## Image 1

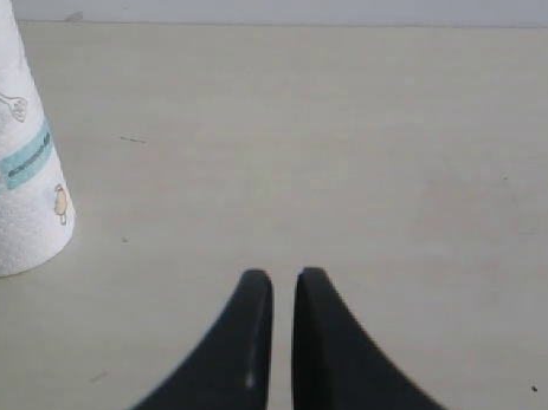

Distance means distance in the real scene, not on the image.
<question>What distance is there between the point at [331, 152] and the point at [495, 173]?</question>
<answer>Estimated: 125 mm.</answer>
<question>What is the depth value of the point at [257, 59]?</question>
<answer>Maybe 595 mm.</answer>
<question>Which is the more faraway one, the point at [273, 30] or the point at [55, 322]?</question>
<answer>The point at [273, 30] is farther.</answer>
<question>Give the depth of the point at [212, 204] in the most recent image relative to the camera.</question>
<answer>Maybe 411 mm.</answer>
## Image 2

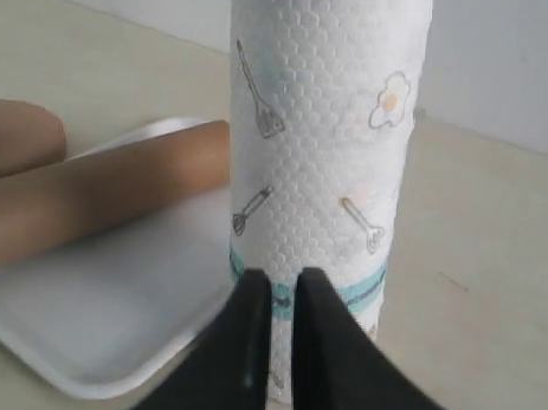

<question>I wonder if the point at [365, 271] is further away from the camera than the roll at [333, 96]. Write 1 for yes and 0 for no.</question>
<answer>1</answer>
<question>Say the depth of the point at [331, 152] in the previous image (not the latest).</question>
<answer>Estimated at 461 mm.</answer>
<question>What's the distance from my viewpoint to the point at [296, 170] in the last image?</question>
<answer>It's roughly 233 mm from the lens.</answer>
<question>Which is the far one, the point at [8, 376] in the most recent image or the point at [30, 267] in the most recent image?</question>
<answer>My answer is the point at [30, 267] in the most recent image.</answer>
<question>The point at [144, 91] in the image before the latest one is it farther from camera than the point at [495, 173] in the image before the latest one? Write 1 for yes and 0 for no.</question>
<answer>1</answer>
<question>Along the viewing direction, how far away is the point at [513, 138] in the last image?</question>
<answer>Looks like 579 mm.</answer>
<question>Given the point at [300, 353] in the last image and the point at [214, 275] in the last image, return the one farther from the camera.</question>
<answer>It would be the point at [214, 275] in the last image.</answer>
